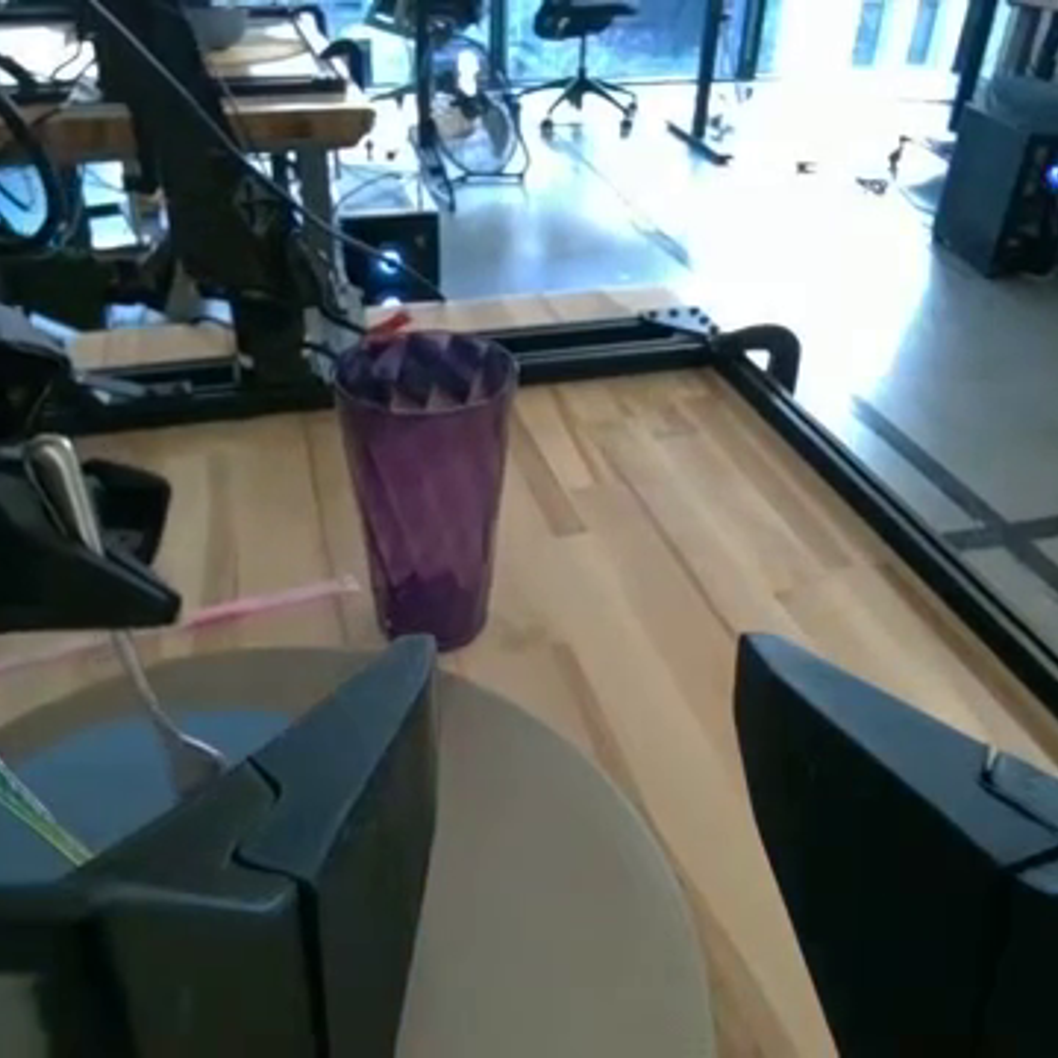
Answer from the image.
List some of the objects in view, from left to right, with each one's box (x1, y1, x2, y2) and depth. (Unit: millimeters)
purple plastic cup: [335, 332, 517, 649]; 429 mm
black computer tower: [341, 191, 441, 306]; 2312 mm

